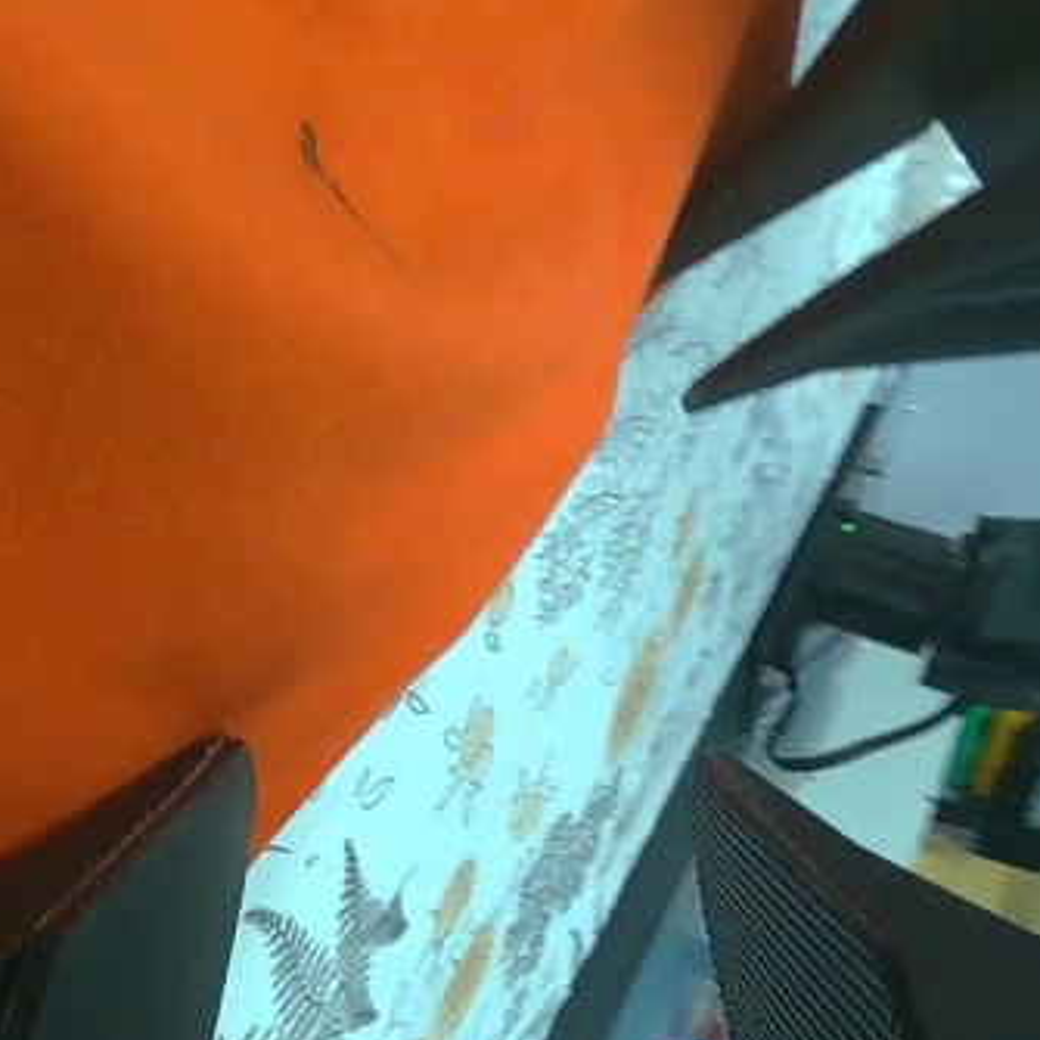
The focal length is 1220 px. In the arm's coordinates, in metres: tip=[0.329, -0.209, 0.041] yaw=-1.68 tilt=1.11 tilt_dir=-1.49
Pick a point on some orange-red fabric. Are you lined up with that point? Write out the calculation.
Orange-red fabric: at (69, 293)
Going straight down, the gripper lands at: (322, 717)
Gap right in the image ≈ -0.029 m
Gap up in the image ≈ 0.071 m
Image right, in the arm's axes = (cos(yaw), sin(yaw)) = (cos(-1.68), sin(-1.68)) = (-0.109, -0.994)
Image up, in the arm's axes = (-sin(yaw), cos(yaw)) = (0.994, -0.109)
Move = gap right × image right + gap up × image up = -0.029 × (-0.109, -0.994) + 0.071 × (0.994, -0.109) = (0.074, 0.021) m
Goal = tip + move = (0.329, -0.209) + (0.074, 0.021) = (0.403, -0.188) m
Distance to move = √(0.074² + 0.021²) = 0.077 m
Lined up (within 0.02 m)? 0.077 ≥ 0.02, so no
